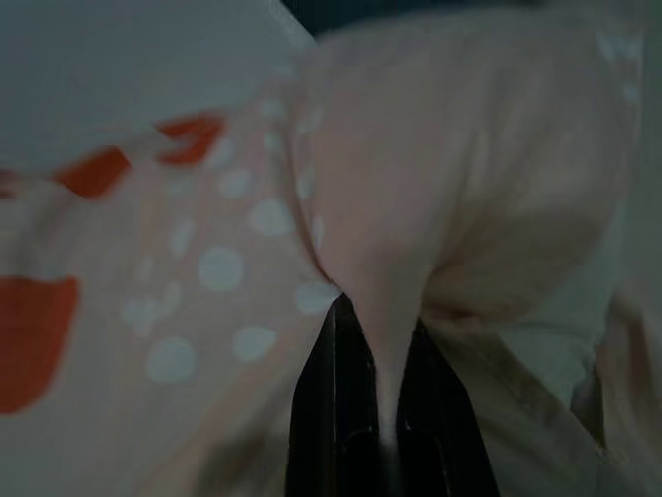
1. Depth to pixel (443, 343), please. (Unit: inches) Tell me briefly.
Somewhere near 3.9 inches.
2. Determine whether pixel (254, 236) is positioned at a distance of less than 8 inches from the camera. (yes/no)
Yes
3. Which of pixel (489, 180) and pixel (364, 346) is at the front, depth-wise? Answer in a sentence.
Pixel (364, 346) is closer to the camera.
4. What's the camera depth reading for pixel (212, 413) (inches)? Answer in a sentence.
It's roughly 4.1 inches from the lens.
5. distance from pixel (469, 295) to pixel (443, 343) (inches)? Answer in a sentence.
That's roughly 0.5 inches.
6. Report the depth value at pixel (518, 268). (Unit: inches) Tell me briefly.
Around 4.2 inches.
7. Does pixel (469, 295) lie beyond 9 inches of the camera? (yes/no)
No
